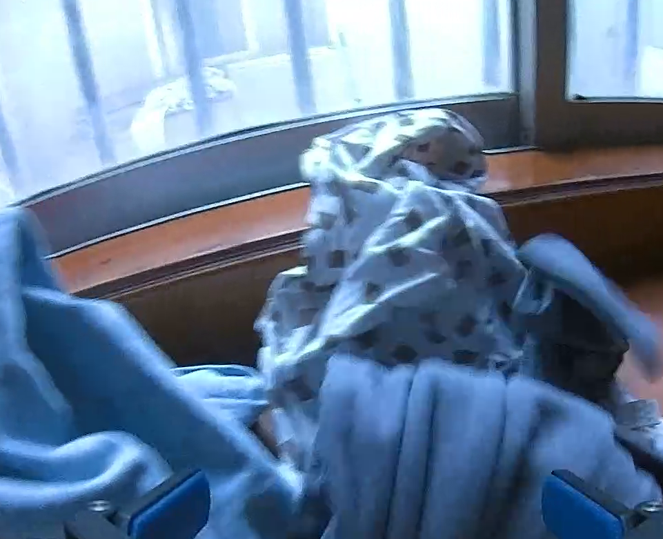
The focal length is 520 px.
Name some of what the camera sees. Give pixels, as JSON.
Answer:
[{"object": "wooden sill", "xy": [640, 170]}, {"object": "grey-blue fleece garment", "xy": [433, 467]}, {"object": "light blue garment", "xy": [19, 364]}, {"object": "barred window", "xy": [261, 18]}]

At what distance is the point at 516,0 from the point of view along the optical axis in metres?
0.440

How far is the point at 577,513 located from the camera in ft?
0.331

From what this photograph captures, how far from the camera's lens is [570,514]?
104mm

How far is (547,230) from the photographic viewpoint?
43.5 cm
